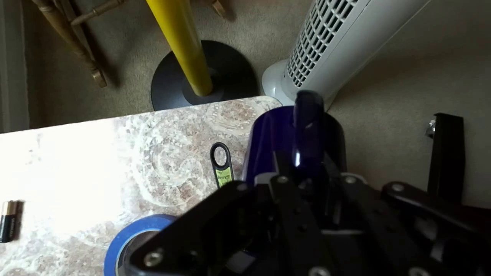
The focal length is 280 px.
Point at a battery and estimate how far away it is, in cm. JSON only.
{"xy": [8, 222], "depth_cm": 33.8}
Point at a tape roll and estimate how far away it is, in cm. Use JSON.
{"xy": [115, 245], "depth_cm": 32.3}
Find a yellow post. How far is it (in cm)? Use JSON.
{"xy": [183, 50], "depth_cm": 56.2}
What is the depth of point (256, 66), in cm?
96.6
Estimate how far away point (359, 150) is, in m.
0.94
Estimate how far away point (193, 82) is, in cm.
76.2
